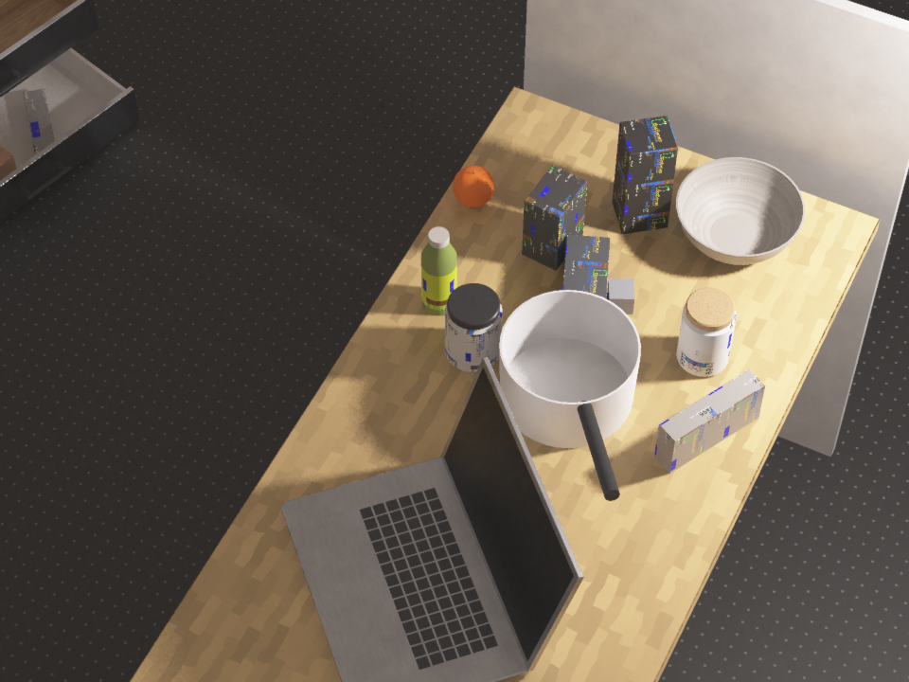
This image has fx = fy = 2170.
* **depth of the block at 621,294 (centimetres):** 322
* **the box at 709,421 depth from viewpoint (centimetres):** 303
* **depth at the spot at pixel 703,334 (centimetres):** 309
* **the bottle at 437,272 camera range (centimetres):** 315
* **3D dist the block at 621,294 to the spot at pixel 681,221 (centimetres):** 15
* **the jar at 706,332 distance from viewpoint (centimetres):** 309
